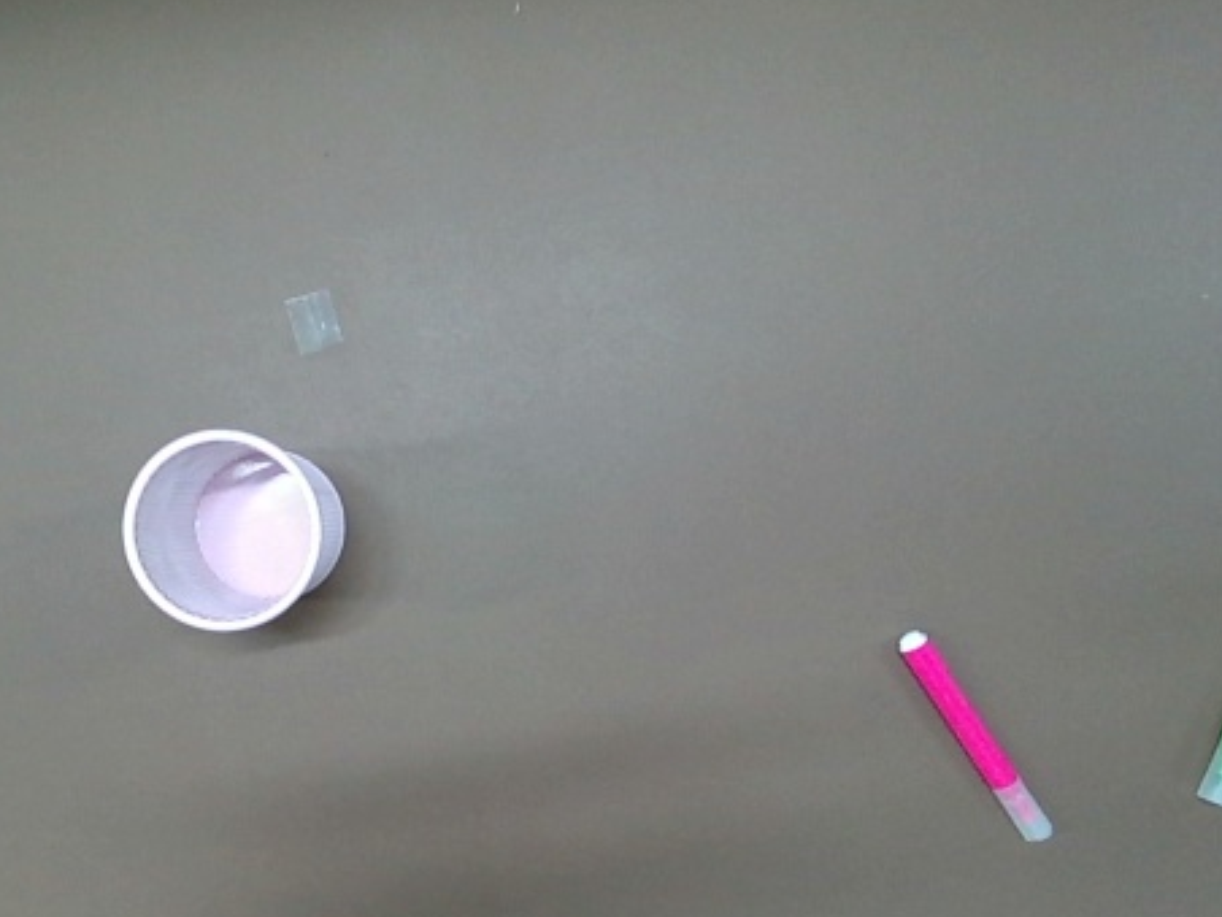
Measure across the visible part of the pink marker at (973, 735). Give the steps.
True size ≈ 13.7 cm
Edges: (907, 634), (1042, 839)
Size in the image = √((1042 - 907)² + (839 - 634)²) = 245 px
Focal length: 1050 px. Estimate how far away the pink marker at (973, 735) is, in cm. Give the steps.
Depth = focal length × true size / size in the image = 1050 × 13.7 / 245 = 58.7 cm
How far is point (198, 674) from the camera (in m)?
0.563
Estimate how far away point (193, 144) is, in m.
0.534
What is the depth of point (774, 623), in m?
0.553
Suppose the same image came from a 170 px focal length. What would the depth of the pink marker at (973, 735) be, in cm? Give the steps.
Depth = focal length × true size / size in the image = 170 × 13.7 / 245 = 9.5 cm
